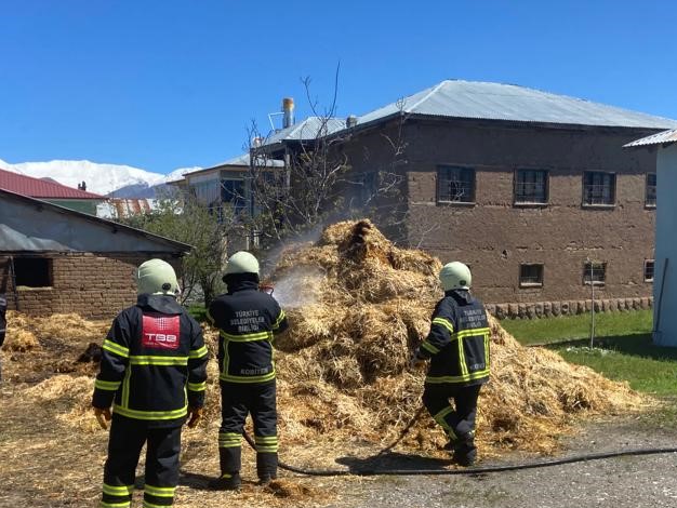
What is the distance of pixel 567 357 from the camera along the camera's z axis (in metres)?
15.3

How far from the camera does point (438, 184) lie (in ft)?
75.9

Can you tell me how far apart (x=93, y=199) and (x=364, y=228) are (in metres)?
27.9

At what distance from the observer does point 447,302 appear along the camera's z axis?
23.5 feet

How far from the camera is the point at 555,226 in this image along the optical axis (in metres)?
25.0

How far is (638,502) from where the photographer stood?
20.1 ft

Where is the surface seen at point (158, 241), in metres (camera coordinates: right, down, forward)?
(-4.91, -0.33, 21.32)

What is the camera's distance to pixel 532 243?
971 inches

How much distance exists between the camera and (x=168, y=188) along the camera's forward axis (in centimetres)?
3670

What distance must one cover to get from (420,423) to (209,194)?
3598 cm

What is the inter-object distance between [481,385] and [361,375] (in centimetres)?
205

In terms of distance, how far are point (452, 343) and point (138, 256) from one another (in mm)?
15732

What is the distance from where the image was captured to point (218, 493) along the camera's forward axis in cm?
632

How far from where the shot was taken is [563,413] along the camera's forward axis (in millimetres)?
9080

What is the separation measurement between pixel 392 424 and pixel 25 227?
48.6 feet

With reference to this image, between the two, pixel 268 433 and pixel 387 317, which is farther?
pixel 387 317

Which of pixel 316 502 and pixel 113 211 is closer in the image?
pixel 316 502

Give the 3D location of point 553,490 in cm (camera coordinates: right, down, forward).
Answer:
(176, 195, 648)

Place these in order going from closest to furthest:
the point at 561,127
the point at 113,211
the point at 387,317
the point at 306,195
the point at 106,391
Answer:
the point at 106,391
the point at 387,317
the point at 306,195
the point at 561,127
the point at 113,211

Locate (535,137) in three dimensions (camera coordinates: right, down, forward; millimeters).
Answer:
(5956, -3488, 24605)

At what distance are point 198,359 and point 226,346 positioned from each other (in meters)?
1.05

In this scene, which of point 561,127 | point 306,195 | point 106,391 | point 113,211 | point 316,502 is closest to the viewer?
point 106,391

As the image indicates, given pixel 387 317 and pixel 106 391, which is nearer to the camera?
pixel 106 391
